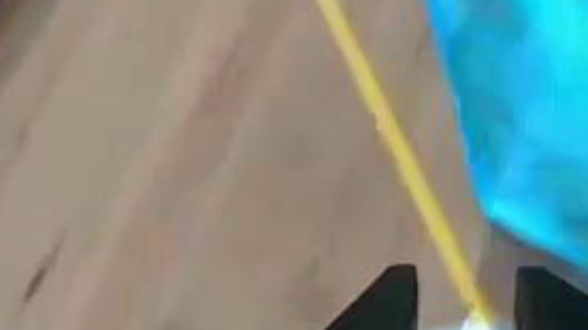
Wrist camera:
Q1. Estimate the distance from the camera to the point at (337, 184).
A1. 0.332 metres or so.

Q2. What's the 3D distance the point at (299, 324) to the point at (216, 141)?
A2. I get 0.097 metres.

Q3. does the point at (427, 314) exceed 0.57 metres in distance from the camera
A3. no

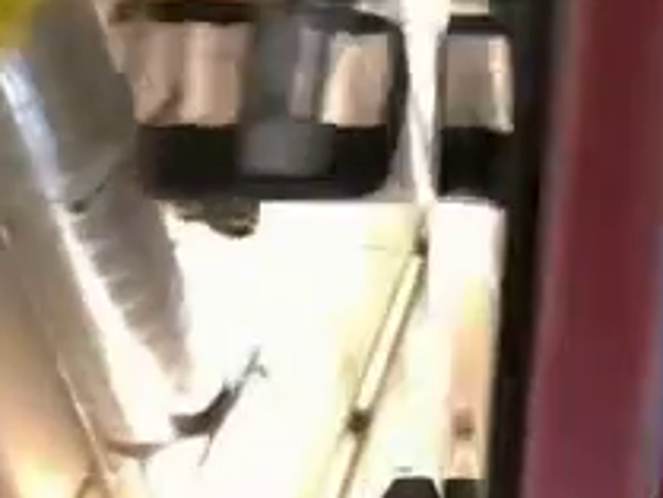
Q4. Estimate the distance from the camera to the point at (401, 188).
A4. 0.210 metres or so.

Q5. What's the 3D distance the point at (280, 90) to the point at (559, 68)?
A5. I get 0.146 metres.

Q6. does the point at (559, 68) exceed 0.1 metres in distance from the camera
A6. no

